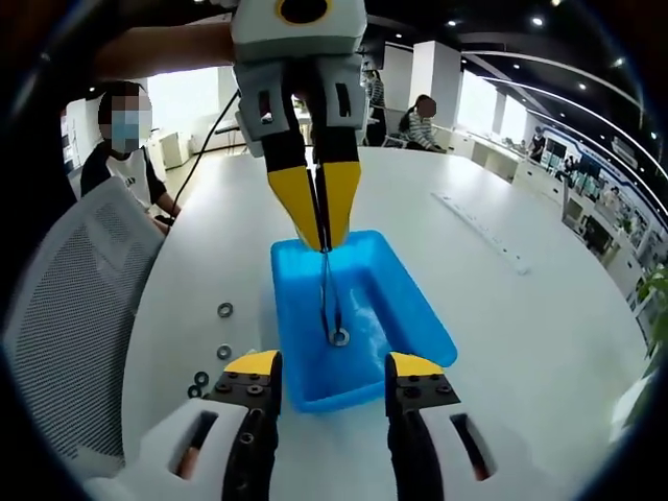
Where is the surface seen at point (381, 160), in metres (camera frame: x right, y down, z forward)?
(0.154, -0.318, 0.674)

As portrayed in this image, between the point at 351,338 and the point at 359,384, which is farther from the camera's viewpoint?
the point at 351,338

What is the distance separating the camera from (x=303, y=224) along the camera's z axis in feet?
0.37

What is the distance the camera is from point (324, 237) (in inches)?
4.73

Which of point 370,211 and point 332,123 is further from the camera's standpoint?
point 370,211

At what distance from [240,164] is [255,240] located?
0.44 metres

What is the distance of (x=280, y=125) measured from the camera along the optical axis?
0.10 m

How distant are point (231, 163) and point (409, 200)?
570 millimetres

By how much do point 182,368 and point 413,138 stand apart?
2.39 meters

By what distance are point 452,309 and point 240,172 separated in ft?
1.96

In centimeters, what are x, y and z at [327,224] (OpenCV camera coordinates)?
(-0.4, -1.7, 11.8)

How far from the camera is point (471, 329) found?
20.7 centimetres

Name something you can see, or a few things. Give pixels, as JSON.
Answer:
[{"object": "office chair", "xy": [73, 293]}]

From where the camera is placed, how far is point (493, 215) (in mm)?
434

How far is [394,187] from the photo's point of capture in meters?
0.49

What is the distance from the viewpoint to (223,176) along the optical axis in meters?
0.53

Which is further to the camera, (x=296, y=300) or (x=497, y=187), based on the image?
(x=497, y=187)

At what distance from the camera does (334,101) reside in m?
0.11
